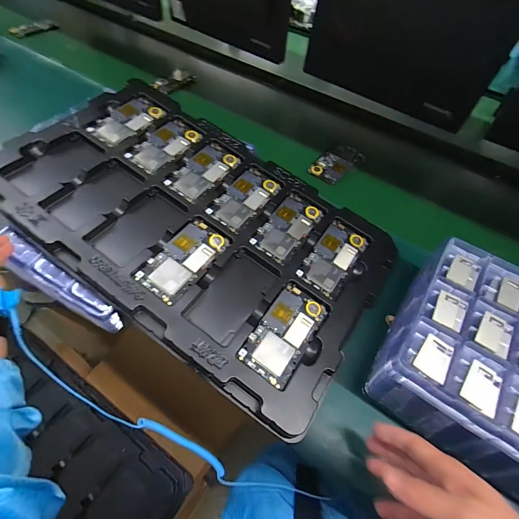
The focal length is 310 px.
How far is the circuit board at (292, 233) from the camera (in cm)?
47.6
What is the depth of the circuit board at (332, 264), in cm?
46.6
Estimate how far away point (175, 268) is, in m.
0.413
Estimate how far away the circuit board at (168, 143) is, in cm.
51.6
